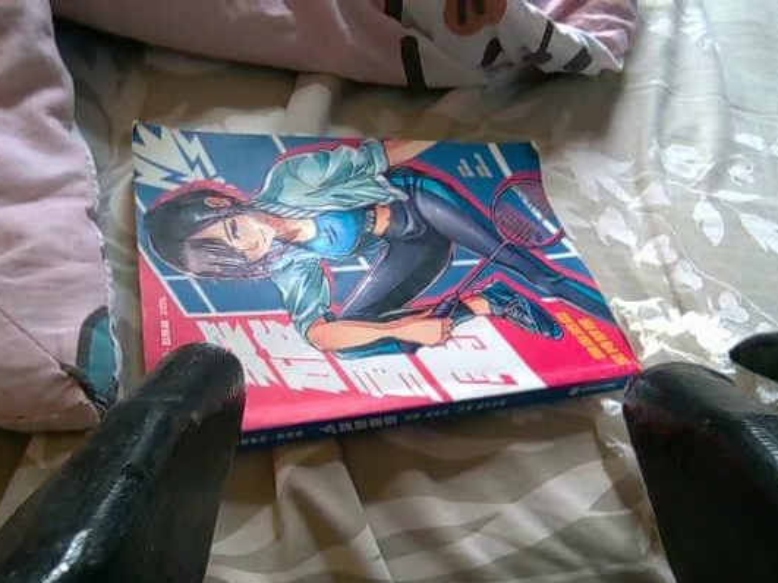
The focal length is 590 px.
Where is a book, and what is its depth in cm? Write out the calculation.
Location: (394, 281)
Endpoints: (141, 287), (582, 262)
Size in the image = √((582 − 141)² + (287 − 262)²) = 442 px
Actual size ≈ 20.0 cm
Distance from the camera = focal length × actual size / size in the image = 590 × 20.0 / 442 = 26.7 cm
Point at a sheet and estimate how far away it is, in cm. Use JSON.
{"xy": [472, 557], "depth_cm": 22.6}
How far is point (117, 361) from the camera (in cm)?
20.9
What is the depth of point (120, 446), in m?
0.065
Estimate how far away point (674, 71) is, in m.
0.421
